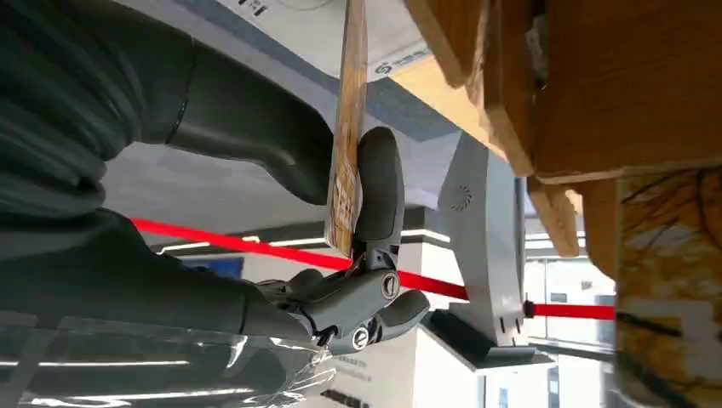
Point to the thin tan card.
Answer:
(345,162)

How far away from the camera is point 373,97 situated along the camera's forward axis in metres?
1.588

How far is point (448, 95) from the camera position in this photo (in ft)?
0.865
